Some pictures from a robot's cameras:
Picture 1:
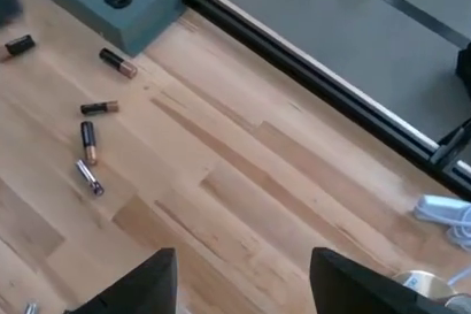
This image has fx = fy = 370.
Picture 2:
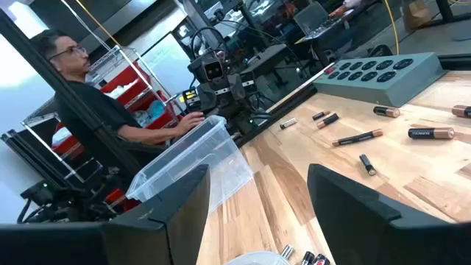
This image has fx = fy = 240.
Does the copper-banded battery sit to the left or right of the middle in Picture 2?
Right

